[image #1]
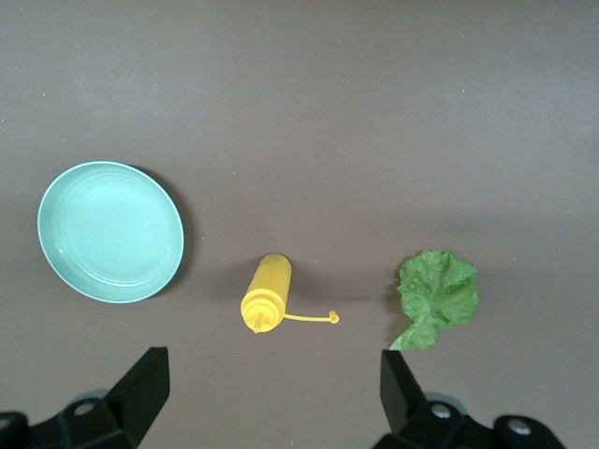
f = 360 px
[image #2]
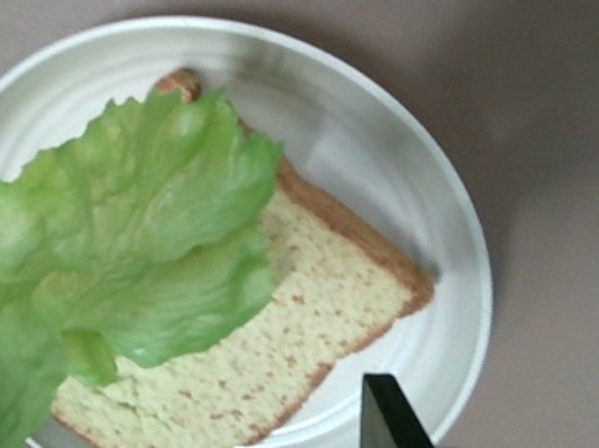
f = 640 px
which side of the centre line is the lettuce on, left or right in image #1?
right
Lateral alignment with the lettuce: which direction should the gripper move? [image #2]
left
